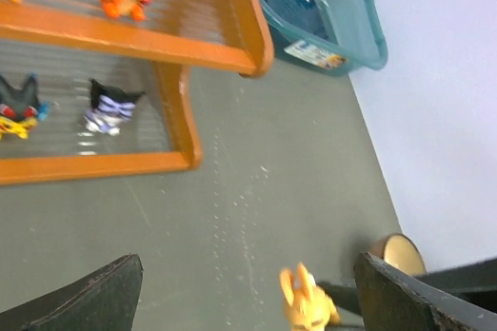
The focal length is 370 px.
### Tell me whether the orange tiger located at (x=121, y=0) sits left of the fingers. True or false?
True

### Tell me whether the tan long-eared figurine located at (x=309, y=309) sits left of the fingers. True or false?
False

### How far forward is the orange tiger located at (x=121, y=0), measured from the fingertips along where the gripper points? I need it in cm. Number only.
17.9

